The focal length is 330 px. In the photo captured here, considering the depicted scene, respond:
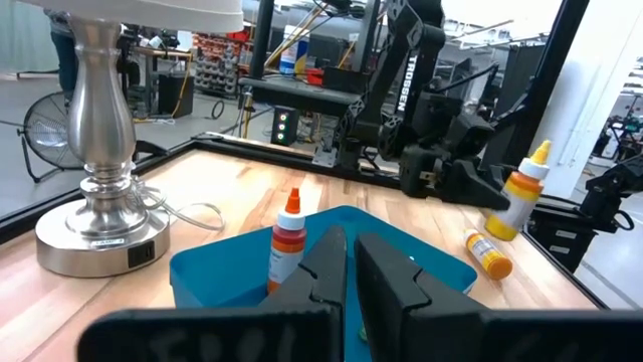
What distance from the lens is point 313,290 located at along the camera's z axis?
64 mm

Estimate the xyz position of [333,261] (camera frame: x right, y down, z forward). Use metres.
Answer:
(0.002, 0.018, 0.077)

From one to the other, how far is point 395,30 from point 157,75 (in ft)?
13.108

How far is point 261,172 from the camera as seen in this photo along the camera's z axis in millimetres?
816

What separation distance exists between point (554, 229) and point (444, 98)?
2.320 ft

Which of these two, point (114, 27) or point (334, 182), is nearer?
point (114, 27)

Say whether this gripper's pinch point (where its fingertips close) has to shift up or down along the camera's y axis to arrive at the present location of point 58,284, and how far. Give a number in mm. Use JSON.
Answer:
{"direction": "down", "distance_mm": 91}

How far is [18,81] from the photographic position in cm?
382.2

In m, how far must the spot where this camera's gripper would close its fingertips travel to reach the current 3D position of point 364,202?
0.649

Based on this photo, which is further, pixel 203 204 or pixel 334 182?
pixel 334 182

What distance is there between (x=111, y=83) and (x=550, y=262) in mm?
778

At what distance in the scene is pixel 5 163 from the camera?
88.98 inches

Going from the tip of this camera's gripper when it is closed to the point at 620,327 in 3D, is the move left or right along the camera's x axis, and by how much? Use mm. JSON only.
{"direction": "right", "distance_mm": 24}

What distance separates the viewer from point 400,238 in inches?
15.88

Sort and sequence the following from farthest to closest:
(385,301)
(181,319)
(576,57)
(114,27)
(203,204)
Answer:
(576,57)
(203,204)
(114,27)
(385,301)
(181,319)

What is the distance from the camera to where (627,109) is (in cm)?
353.6

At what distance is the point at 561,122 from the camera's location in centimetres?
339.3

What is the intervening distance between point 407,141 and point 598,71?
3.777m

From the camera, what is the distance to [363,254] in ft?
0.293

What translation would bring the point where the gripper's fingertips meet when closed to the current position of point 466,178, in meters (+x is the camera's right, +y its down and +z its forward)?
(0.163, -0.026, 0.286)

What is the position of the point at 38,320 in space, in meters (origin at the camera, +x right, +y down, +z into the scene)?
(-0.276, 0.131, 0.311)

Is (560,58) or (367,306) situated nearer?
(367,306)

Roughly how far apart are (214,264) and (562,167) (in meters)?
4.105

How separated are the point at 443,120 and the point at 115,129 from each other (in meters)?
0.417

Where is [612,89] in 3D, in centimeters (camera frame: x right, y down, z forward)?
(275.4, -90.2, 307.6)

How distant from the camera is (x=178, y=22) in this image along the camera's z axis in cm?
26.5

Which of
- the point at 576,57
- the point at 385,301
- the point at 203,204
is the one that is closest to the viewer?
the point at 385,301
